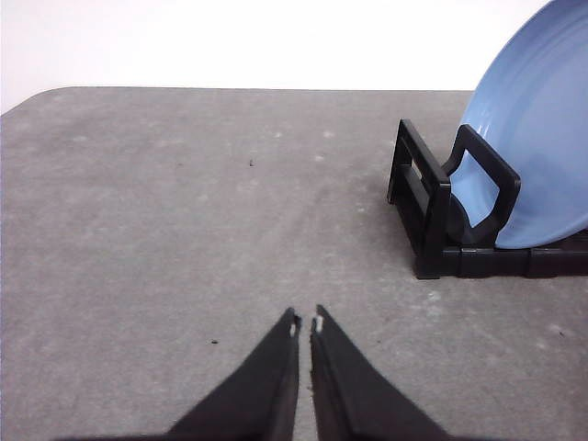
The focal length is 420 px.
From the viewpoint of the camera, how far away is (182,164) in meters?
0.46

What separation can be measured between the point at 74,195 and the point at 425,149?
0.32m

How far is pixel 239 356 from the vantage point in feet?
0.81

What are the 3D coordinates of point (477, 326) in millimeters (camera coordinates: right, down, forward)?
(111, 69, 271)

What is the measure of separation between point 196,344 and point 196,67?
539 millimetres

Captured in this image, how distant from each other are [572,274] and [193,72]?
597mm

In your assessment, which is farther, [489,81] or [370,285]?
[489,81]

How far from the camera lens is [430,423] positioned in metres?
0.07

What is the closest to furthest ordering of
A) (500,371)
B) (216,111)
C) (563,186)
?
1. (500,371)
2. (563,186)
3. (216,111)

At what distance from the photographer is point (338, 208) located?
389 millimetres

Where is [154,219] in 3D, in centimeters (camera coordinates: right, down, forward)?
(-13.3, -0.1, 36.7)

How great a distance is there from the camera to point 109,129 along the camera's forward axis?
54.0cm

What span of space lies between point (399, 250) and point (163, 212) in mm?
209

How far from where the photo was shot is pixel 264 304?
28.3 cm

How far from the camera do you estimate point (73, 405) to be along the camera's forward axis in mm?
219

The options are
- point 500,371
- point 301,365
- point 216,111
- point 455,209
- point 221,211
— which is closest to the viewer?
point 301,365

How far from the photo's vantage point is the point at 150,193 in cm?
40.5

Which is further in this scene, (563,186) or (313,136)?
(313,136)

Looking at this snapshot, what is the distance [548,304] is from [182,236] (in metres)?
0.28

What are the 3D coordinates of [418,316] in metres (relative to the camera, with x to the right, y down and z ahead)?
(0.075, 0.064, 0.277)

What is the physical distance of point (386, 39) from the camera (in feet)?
2.17

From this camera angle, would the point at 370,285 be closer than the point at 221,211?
Yes

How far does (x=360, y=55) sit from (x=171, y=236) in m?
0.47
